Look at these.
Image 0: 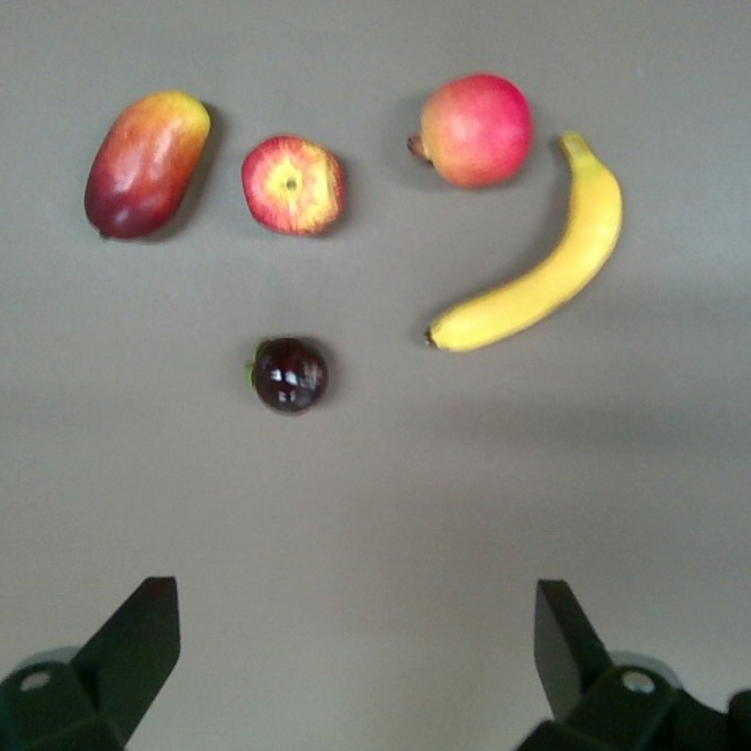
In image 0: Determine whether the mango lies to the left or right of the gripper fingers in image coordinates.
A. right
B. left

B. left

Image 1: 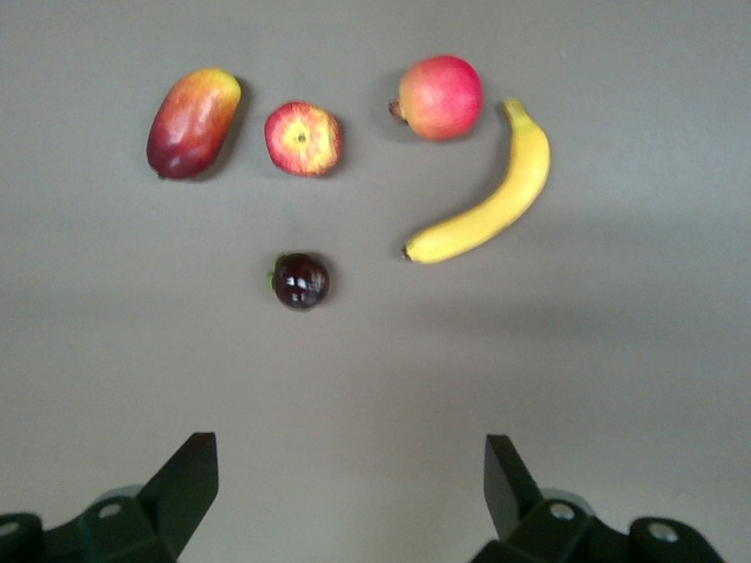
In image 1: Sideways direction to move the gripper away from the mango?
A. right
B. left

A. right

